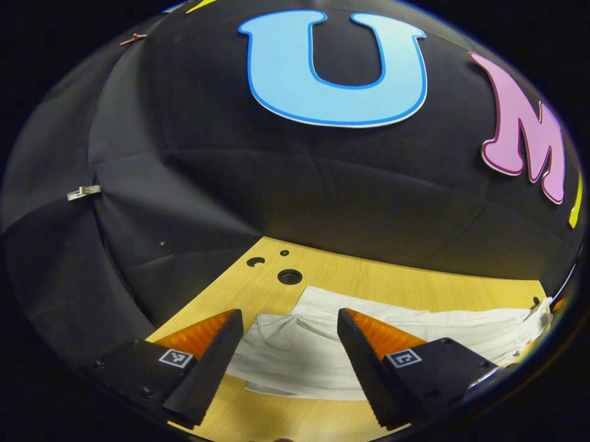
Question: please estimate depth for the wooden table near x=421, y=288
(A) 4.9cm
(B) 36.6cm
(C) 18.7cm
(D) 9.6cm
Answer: B

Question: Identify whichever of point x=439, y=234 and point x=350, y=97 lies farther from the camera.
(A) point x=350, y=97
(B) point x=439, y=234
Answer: B

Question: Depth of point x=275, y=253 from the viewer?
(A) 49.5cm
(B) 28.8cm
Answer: A

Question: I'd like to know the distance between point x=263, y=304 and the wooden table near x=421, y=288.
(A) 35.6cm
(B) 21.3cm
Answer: A

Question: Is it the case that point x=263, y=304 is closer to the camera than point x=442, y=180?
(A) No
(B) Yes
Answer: A

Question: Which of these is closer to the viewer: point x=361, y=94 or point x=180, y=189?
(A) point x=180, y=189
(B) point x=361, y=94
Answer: B

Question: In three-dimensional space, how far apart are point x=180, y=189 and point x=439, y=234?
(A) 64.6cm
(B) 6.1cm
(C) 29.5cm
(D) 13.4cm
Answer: A

